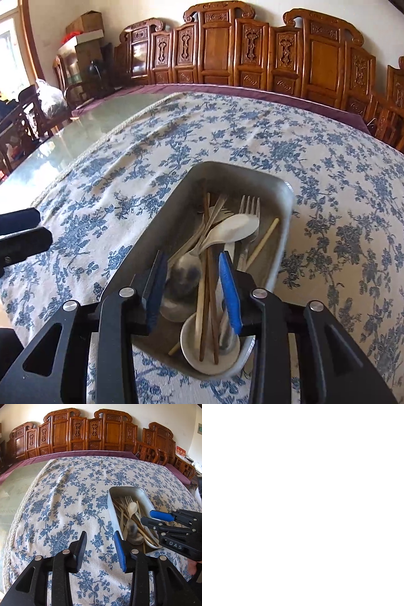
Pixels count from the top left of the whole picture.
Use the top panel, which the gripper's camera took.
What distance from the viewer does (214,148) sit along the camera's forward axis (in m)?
0.342

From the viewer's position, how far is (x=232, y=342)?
5.20 inches

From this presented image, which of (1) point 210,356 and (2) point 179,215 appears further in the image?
(2) point 179,215

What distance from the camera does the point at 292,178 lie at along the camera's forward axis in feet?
0.929

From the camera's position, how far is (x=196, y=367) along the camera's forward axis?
10.2 centimetres

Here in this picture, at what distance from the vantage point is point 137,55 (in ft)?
4.092

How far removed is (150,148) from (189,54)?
1.206 metres

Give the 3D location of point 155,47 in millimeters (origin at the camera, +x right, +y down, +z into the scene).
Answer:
(-350, -1267, 1145)

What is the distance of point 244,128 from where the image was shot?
1.313 ft

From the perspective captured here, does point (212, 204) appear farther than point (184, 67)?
No

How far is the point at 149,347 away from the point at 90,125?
0.664 meters

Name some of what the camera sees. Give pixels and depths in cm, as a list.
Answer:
- white ceramic spoon (194, 349): 11.6 cm
- fork (250, 204): 23.2 cm
- metal spoon (185, 270): 17.3 cm
- metal tray (284, 199): 20.5 cm
- white plastic spoon (234, 228): 19.5 cm

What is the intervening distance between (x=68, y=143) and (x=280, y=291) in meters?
0.640

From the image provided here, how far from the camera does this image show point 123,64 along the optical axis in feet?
4.412

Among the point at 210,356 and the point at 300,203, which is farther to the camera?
the point at 300,203

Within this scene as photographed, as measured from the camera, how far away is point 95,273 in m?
0.194

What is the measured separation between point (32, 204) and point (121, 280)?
1.113ft

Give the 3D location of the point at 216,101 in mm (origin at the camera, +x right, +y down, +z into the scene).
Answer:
(46, -318, 545)
